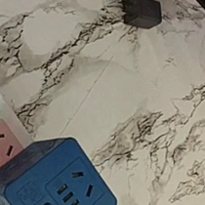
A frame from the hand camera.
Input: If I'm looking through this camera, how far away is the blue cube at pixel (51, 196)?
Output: 19.2 cm
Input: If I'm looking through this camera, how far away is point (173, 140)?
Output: 37.3 cm
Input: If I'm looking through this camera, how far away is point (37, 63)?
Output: 29.7 cm
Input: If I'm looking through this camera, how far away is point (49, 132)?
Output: 29.5 cm
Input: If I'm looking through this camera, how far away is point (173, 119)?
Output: 37.8 cm
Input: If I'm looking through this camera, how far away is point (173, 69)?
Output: 39.1 cm
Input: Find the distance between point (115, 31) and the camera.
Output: 35.2 cm
